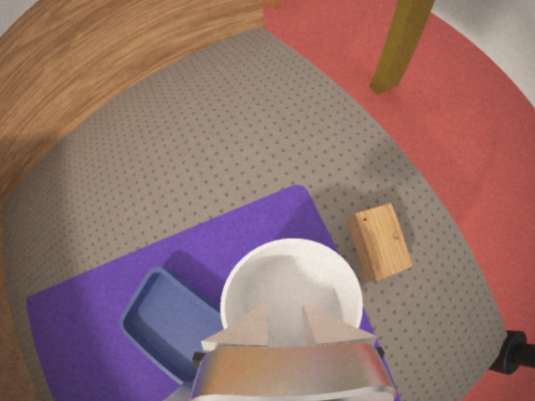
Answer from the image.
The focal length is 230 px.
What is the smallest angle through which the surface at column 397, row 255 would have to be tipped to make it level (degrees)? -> 0
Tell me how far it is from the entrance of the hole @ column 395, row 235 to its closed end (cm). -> 0.3
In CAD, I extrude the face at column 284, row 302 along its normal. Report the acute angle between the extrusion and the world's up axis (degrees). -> 0
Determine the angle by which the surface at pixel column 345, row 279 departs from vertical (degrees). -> 2
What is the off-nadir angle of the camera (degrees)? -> 20
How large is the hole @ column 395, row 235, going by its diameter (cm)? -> 1.1
